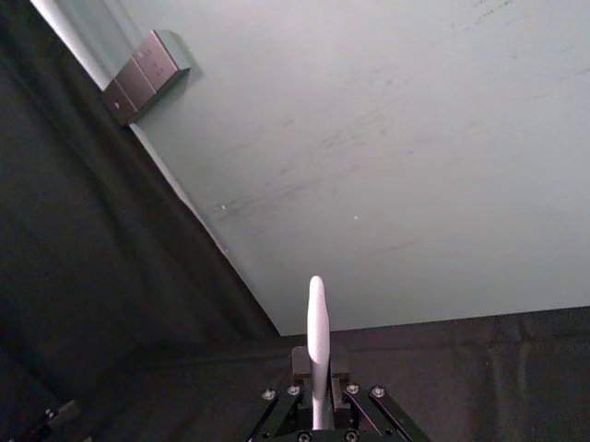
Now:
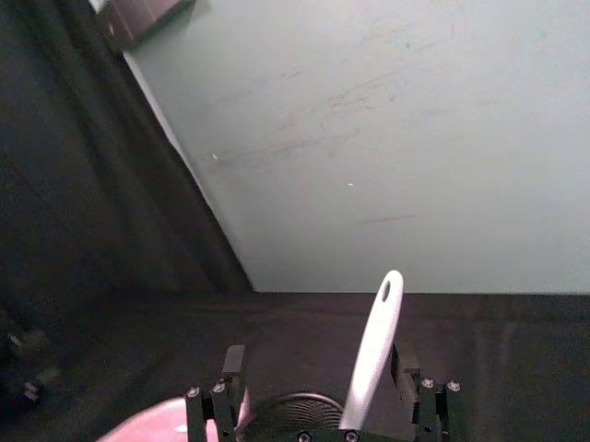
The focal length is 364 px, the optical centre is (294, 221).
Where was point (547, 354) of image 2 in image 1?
[564, 372]
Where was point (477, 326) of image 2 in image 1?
[492, 349]
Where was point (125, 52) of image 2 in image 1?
[132, 124]
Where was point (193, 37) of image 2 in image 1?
[190, 101]
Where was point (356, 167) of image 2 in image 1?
[358, 200]
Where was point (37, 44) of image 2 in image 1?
[51, 128]
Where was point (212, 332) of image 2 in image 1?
[238, 383]
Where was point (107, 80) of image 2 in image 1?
[116, 150]
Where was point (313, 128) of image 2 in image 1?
[313, 169]
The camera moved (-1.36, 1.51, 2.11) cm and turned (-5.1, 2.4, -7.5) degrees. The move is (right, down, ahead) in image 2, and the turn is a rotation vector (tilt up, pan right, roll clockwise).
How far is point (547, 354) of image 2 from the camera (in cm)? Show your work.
Match in image 1: (564, 372)
Lens distortion: small
Corrected for the turn = (564, 372) rotated by (5.1, -2.4, 7.5) degrees = (514, 362)
Disparity in x = 514 - 547 = -33 px
Pixels from centre = 514 - 294 = 220 px
Depth = (focal length * move right - pixels from centre * move ahead) / disparity = (364 * (-1.36) - 220 * 2.11) / (-33) = (-495.04 - 464.2) / (-33) = -959.24 / (-33) = 29.1 cm
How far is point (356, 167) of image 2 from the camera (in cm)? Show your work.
Match in image 1: (358, 200)
Lens distortion: small
Corrected for the turn = (358, 200) rotated by (5.1, -2.4, 7.5) degrees = (347, 175)
Disparity in x = 347 - 356 = -9 px, too small to triangulate
Depth by eye ≈ 72.8 cm
